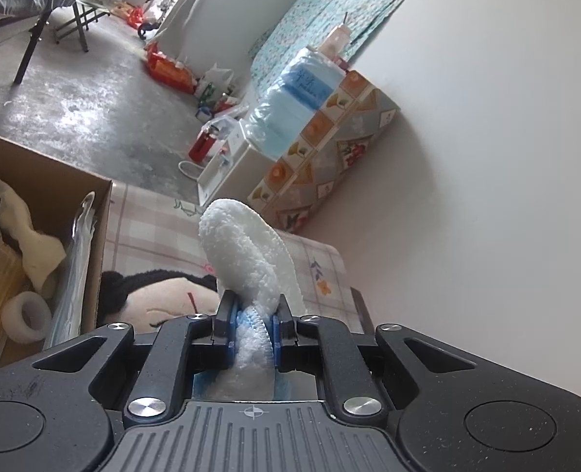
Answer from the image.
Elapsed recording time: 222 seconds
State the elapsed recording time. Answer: The elapsed recording time is 222 seconds.
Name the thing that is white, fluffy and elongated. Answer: A soft, fuzzy fabric item
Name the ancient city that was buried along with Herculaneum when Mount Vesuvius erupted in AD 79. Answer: Pompeii
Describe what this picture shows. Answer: A black gripper holds a fluffy white object above a checked surface, with an open box on the left, a patterned box further back and a cluttered grey floor beyond.
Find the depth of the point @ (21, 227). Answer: 27.1 centimeters
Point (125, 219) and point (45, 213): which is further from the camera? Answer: point (125, 219)
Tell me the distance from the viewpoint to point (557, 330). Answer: 52.7 centimeters
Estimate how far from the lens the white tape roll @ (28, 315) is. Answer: 25.8 centimeters
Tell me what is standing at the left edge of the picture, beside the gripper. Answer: It is an open cardboard box with some pale items inside.
